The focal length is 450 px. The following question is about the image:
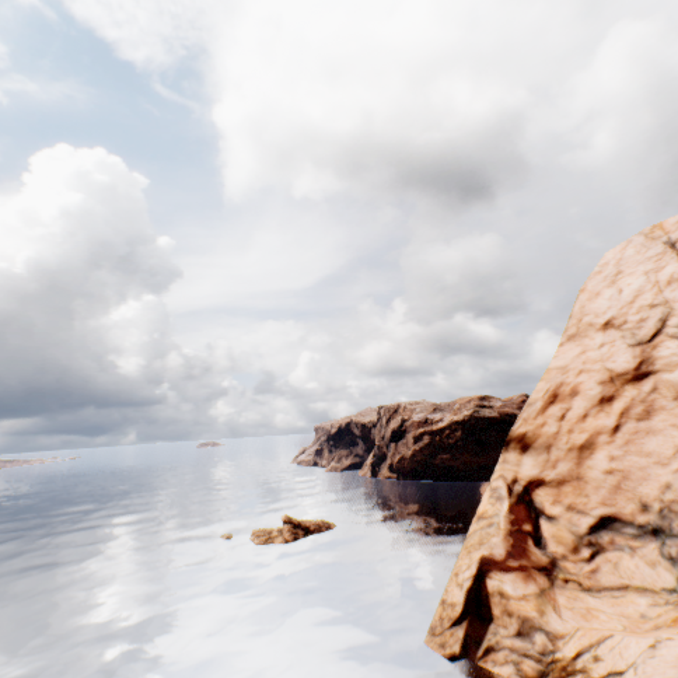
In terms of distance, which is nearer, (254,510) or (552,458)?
(552,458)

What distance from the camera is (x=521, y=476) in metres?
34.3

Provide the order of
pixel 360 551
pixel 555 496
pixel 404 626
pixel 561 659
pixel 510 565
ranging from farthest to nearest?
pixel 360 551, pixel 555 496, pixel 404 626, pixel 510 565, pixel 561 659

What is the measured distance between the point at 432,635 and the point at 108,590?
28.7 meters

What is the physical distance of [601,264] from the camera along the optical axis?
1533 inches

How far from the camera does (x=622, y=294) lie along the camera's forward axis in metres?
35.1

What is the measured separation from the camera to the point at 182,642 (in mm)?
30089

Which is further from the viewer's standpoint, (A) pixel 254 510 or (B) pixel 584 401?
(A) pixel 254 510

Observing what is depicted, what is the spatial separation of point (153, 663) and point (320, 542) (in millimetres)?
24765

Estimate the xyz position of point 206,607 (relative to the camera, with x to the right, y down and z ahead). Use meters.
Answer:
(-9.76, 19.83, 35.31)

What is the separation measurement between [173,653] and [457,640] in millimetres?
16892

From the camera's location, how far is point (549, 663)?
22732mm

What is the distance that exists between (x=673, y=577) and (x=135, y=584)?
1601 inches

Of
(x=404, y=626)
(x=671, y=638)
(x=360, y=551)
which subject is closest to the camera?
(x=671, y=638)

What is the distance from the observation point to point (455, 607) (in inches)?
1073

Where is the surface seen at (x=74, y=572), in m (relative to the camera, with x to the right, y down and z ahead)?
(-25.73, 22.61, 46.58)

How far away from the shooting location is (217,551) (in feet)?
165

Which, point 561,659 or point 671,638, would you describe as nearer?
point 671,638

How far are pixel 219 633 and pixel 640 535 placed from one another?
89.4 feet

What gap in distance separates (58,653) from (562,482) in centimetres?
3472

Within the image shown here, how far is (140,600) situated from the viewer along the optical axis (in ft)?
124

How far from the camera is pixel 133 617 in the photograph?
34.5 m

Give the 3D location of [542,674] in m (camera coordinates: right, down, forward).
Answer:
(9.94, 16.15, 22.62)
